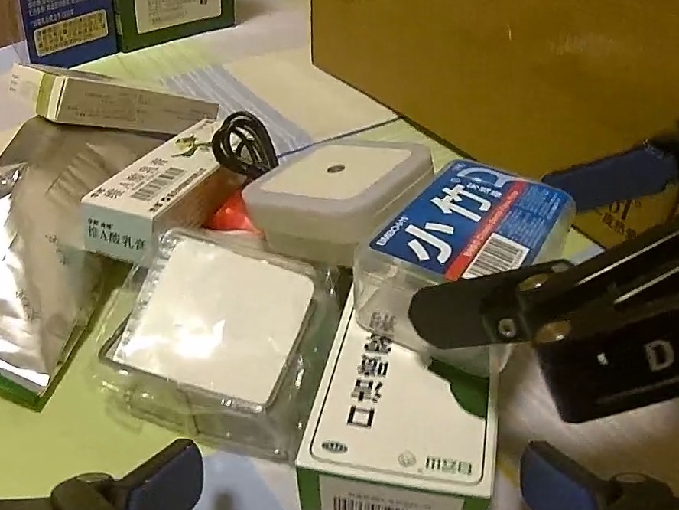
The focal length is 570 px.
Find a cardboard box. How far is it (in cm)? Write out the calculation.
Pixel: (374, 464)
Endpoints: (316, 401), (496, 457)
Size in pixels = sqrt((496 - 316)^2 + (457 - 401)^2) = 189 px
Physical size ≈ 5.4 cm
Distance from the camera = focal length * physical size / size in pixels = 570 * 5.4 / 189 = 16.3 cm
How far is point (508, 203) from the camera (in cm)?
19.2
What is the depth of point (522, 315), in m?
0.129
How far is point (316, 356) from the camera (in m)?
0.191
